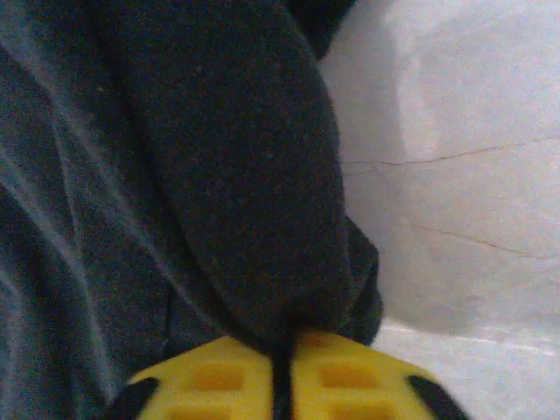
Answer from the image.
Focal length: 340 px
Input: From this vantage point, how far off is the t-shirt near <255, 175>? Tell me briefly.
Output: 0.07 metres.
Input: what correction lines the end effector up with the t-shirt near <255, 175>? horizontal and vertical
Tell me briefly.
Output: Jog 0.01 metres to the left and 0.05 metres up.
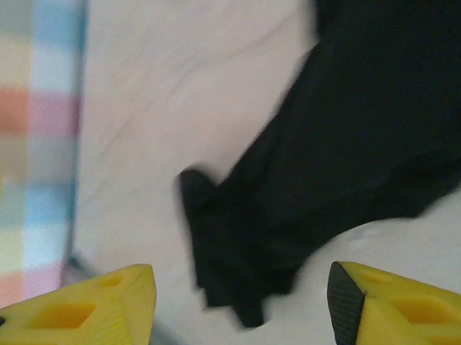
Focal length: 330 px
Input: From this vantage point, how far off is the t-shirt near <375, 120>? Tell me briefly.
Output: 0.22 metres.
